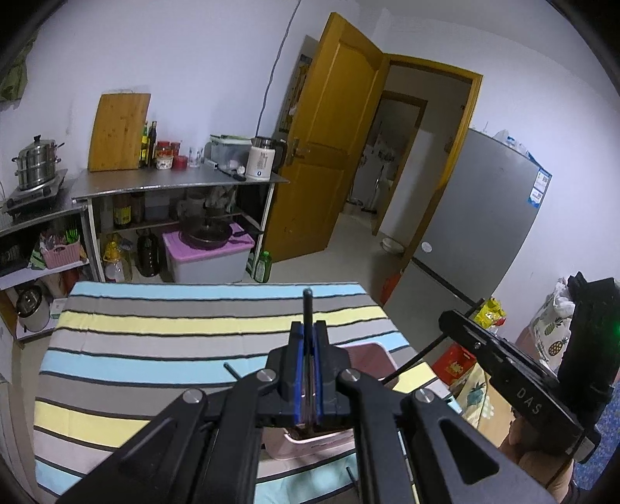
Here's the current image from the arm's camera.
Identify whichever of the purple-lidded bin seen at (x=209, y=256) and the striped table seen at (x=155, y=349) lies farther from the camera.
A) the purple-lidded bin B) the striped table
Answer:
A
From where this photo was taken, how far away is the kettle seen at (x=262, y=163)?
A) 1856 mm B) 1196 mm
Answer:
B
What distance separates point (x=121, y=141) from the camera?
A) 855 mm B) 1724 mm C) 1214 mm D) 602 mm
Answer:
A
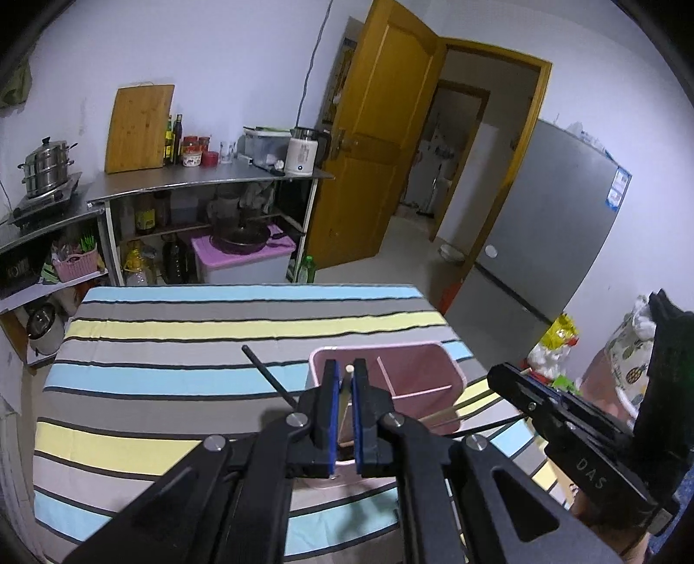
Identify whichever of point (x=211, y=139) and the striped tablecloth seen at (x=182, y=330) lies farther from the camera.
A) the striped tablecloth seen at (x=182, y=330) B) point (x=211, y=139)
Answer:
B
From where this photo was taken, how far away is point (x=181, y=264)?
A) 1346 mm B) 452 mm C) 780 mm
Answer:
A
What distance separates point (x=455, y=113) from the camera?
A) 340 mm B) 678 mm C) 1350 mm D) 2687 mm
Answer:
D
